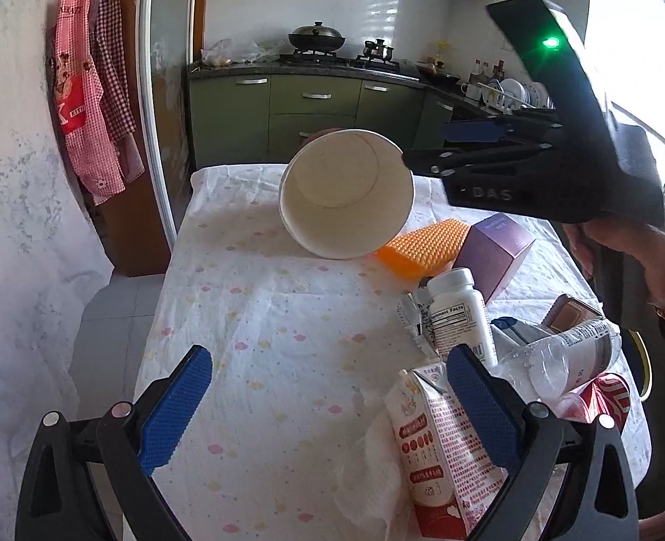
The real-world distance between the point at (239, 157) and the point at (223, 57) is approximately 0.581m.
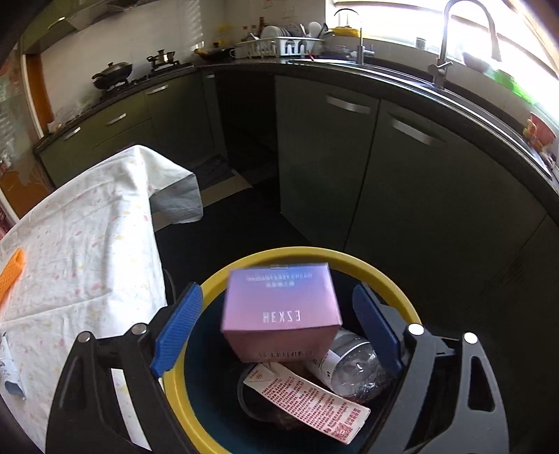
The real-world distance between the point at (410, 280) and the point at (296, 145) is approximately 0.549m.
